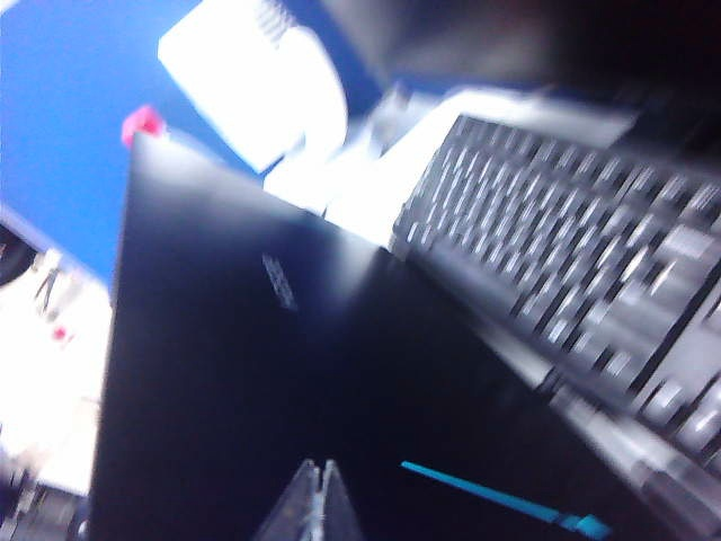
distance camera to the point at 134,29	67.7 centimetres.
estimated depth of the point at 608,495	25.8 centimetres.
the point at 684,218 observed depth	30.1 centimetres.
